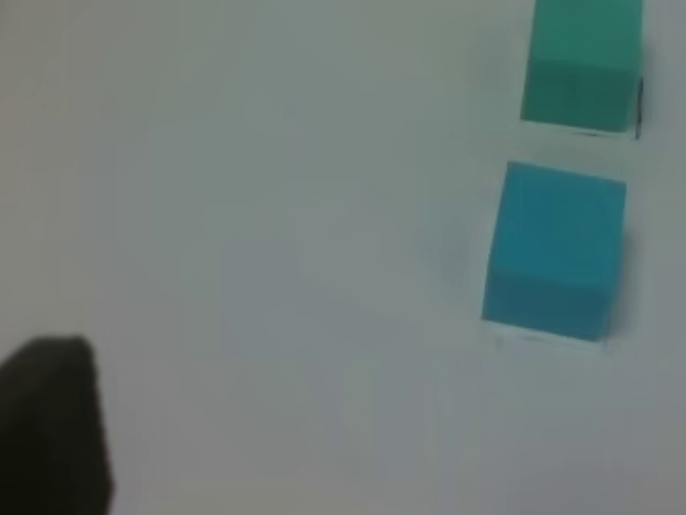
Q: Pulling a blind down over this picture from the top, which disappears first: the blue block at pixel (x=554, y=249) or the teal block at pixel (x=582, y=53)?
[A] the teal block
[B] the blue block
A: A
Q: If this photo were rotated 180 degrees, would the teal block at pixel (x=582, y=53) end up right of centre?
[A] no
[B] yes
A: A
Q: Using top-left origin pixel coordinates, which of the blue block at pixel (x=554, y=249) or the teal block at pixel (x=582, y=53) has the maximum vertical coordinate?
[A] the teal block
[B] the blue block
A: B
